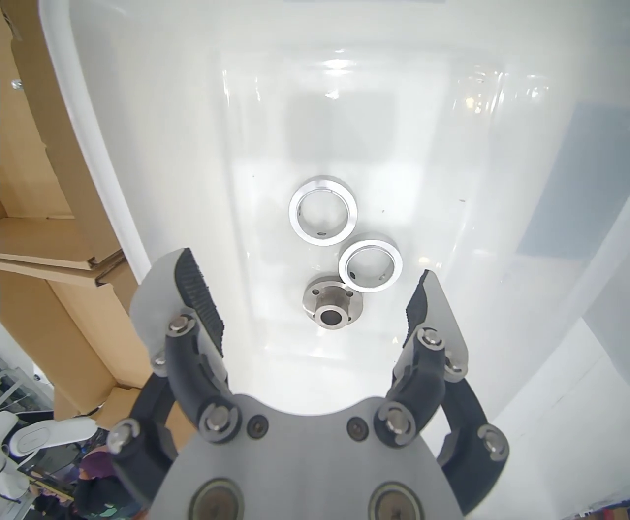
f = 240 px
1. Which is the closer of the two, the spot at pixel (100, 360) or the spot at pixel (502, 343)?
The spot at pixel (502, 343)
2. Which is the closer of the two, the spot at pixel (105, 484) or the spot at pixel (190, 475)?
The spot at pixel (190, 475)
3. Which is the closer of the two, the spot at pixel (289, 239) or the spot at pixel (198, 341)?
The spot at pixel (198, 341)
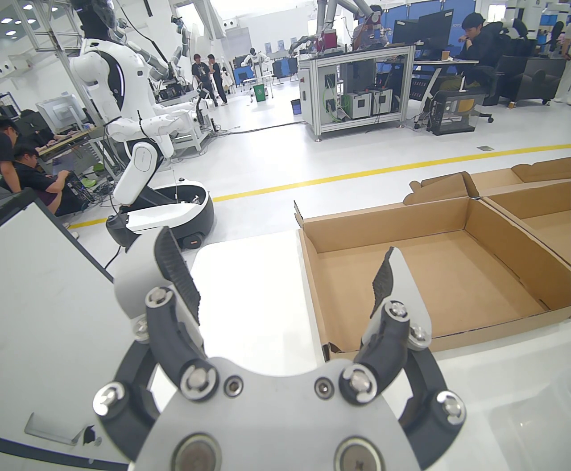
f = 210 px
4. Which is the closer of the two, the spot at pixel (482, 110) or the spot at pixel (483, 429)?
The spot at pixel (483, 429)
5. Which is the closer of the two, the spot at pixel (72, 212) or the spot at pixel (357, 274)?
The spot at pixel (357, 274)
6. Which is the closer of the two, the spot at pixel (202, 160) or the spot at pixel (231, 30)?
The spot at pixel (202, 160)
